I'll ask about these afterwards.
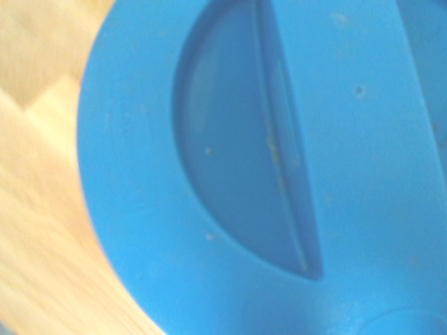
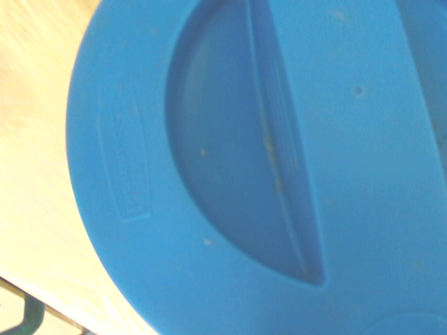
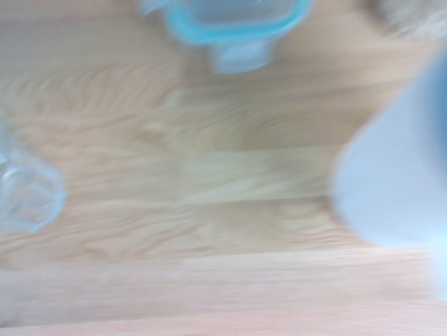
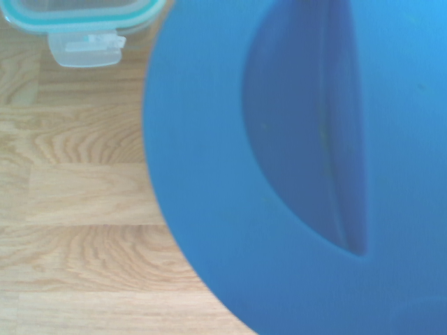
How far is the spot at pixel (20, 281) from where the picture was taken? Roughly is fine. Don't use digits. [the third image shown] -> forty centimetres
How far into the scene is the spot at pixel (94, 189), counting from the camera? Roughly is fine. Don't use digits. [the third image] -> forty-one centimetres
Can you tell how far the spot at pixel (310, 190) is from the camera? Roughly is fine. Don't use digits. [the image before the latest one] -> forty-two centimetres
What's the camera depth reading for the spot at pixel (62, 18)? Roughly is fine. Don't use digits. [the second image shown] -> twenty-eight centimetres
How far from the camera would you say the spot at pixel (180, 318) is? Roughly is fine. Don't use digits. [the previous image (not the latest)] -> thirty-nine centimetres
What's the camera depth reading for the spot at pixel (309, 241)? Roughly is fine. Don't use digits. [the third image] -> forty-one centimetres
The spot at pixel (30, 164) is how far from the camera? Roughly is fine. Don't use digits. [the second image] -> thirty-four centimetres
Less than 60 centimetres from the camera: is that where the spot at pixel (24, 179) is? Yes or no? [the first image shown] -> yes
